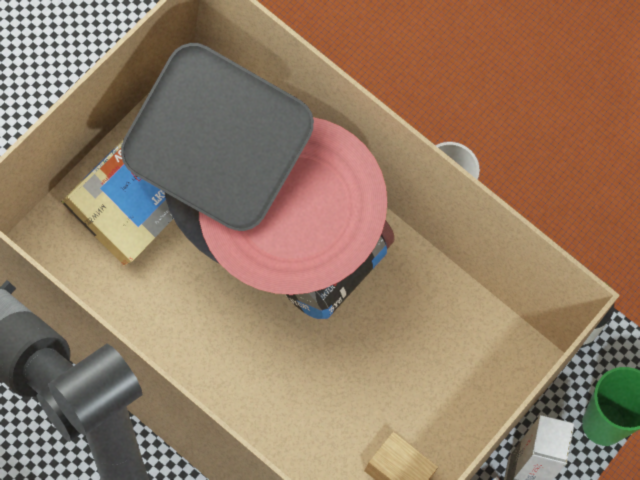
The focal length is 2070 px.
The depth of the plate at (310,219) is 2.33 metres.
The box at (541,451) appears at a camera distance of 2.22 metres.
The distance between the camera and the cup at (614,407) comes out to 2.43 metres.
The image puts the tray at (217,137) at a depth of 2.31 metres.
